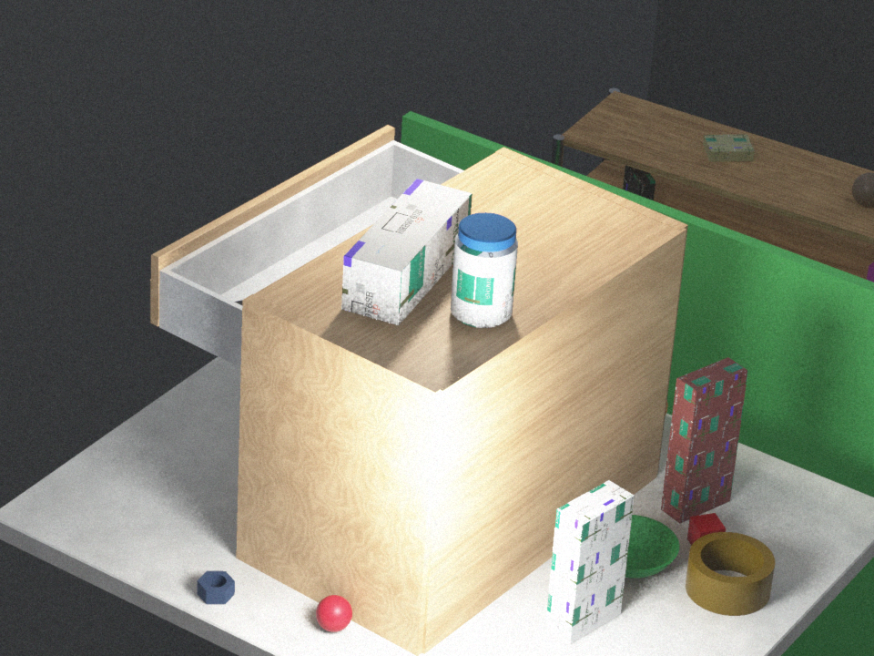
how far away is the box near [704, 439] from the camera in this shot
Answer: ~3.52 metres
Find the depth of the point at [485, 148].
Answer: ~4.00 metres
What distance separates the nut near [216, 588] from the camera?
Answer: ~3.38 metres
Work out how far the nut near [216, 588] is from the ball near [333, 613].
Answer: ~0.15 metres
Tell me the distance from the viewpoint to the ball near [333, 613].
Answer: ~3.33 metres
